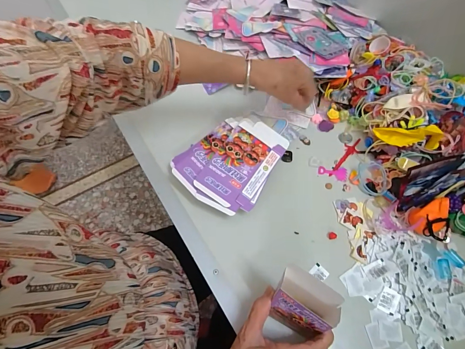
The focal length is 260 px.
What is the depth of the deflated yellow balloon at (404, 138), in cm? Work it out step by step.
Edge pixels: (376, 138), (445, 135)
Actual size ≈ 11.1 cm
Apparent size = sqrt((445 - 376)^2 + (138 - 135)^2) = 69 px
Distance = focal length * actual size / apparent size = 260 * 11.1 / 69 = 41.8 cm
